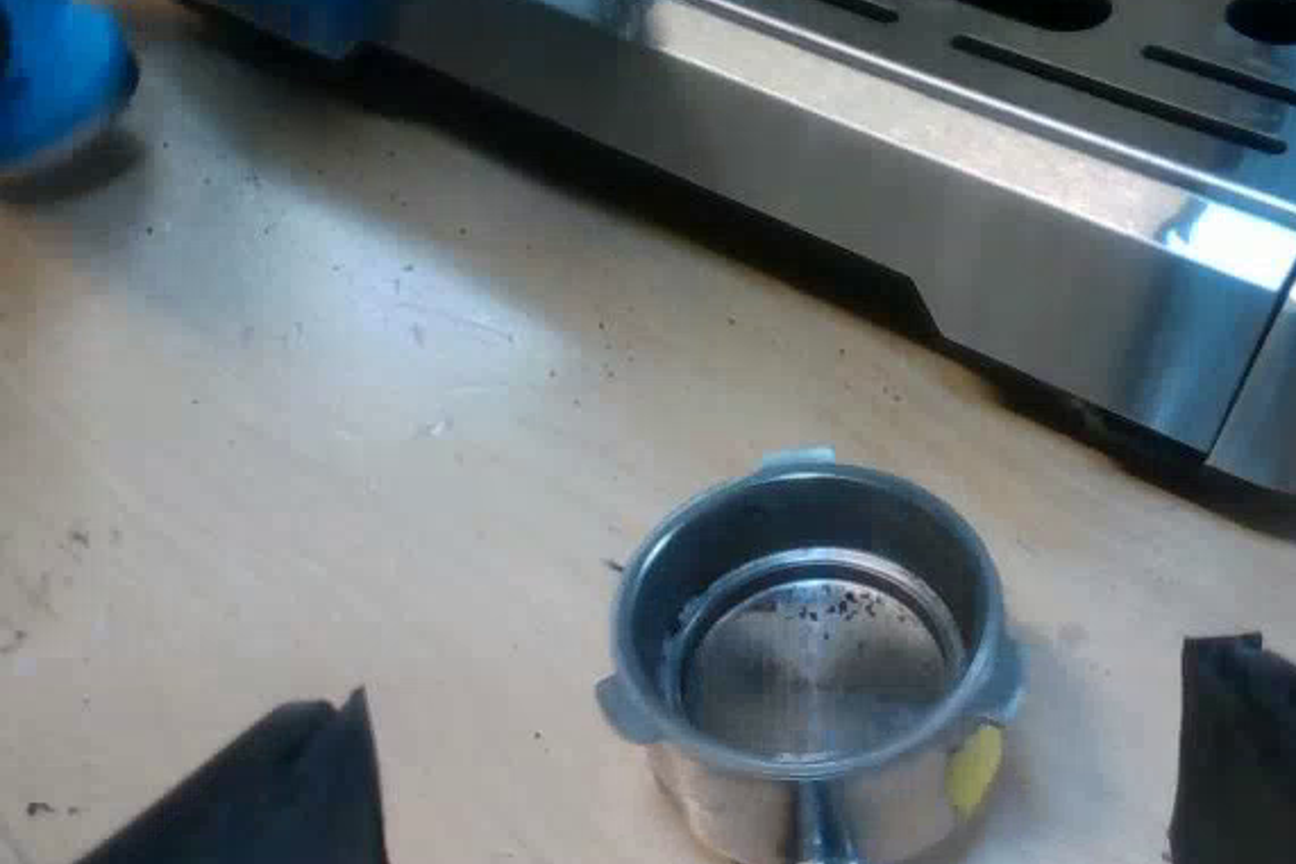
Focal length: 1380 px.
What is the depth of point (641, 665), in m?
0.204
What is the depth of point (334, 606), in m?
0.253
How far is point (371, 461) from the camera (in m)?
0.275
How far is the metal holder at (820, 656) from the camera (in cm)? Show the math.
Real size ≈ 6.3 cm
Opposite edges: (713, 491), (923, 852)
Apparent size = √((923 − 713)² + (852 − 491)²) = 418 px
Distance from the camera = focal length × real size ÷ apparent size = 1380 × 6.3 ÷ 418 = 20.8 cm
